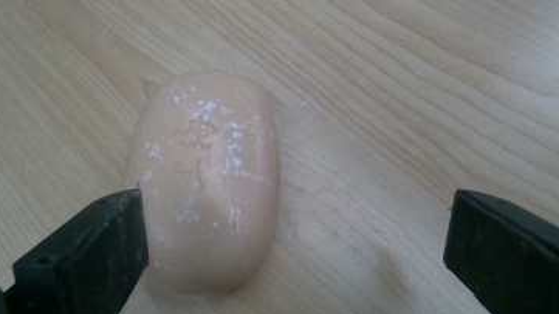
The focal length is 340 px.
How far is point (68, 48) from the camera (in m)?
0.18
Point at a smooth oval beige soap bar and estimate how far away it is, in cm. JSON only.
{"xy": [202, 167], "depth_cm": 11.7}
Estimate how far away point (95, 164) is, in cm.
15.2
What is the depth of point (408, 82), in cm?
15.6
